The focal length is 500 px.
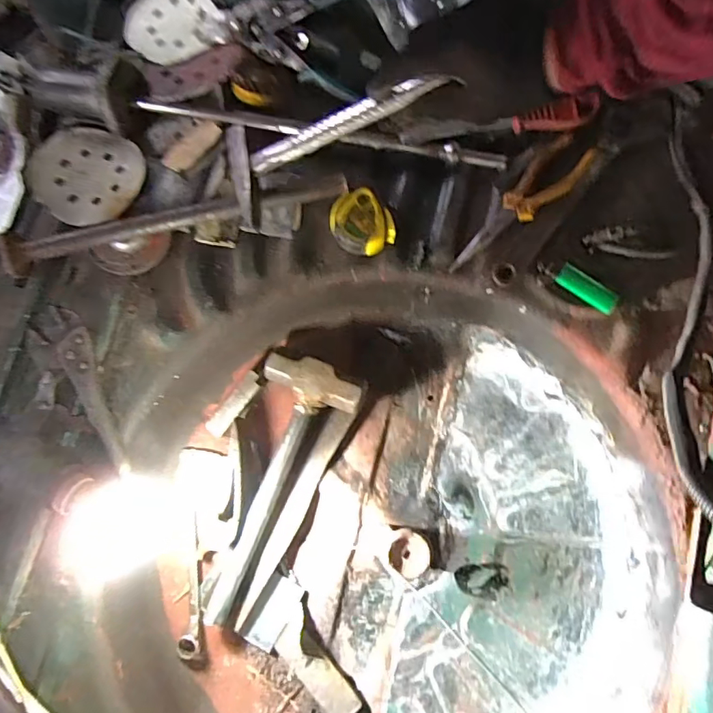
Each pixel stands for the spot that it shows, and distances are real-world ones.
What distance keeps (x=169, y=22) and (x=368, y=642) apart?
0.806 m

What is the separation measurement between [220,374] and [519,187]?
0.422 m

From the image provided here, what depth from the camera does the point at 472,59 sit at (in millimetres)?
401

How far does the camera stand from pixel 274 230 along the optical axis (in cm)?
57.2

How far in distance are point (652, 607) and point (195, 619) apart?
1.747 feet

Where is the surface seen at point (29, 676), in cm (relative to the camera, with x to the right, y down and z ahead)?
(-32.8, 32.0, 50.2)

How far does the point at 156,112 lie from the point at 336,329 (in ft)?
1.095

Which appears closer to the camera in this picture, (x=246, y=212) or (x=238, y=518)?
(x=246, y=212)

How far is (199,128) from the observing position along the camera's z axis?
0.570m

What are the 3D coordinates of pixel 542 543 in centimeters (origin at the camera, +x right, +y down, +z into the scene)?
(23.6, 23.7, 63.6)

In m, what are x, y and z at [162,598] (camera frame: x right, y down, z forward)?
(-0.242, 0.301, 0.625)

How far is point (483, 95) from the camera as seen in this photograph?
41.7cm

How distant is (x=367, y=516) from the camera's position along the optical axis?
2.066 ft

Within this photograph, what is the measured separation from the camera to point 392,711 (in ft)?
1.961

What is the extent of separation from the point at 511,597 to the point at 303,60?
685 millimetres

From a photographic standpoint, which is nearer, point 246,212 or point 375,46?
point 246,212

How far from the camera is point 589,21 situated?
1.162ft

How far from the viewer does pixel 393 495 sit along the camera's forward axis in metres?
0.635

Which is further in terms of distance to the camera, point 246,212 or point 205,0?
point 205,0

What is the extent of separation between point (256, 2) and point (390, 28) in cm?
14.7

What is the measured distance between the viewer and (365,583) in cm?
62.6
